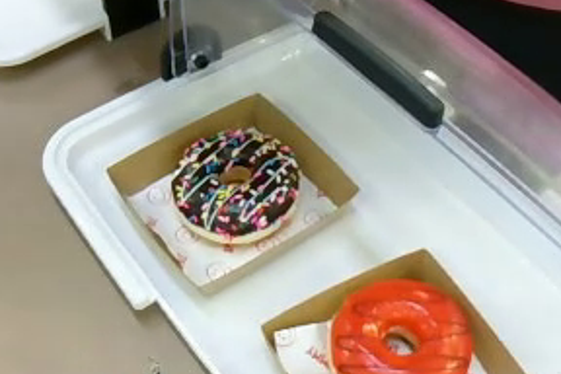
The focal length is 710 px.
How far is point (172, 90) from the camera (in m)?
0.569
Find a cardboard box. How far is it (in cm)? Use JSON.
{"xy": [154, 160], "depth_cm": 52.4}
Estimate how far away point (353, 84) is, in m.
0.612
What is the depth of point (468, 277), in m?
0.504
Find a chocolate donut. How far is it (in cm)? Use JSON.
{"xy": [236, 180], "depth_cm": 50.4}
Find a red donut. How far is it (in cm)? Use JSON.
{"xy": [402, 339], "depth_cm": 44.5}
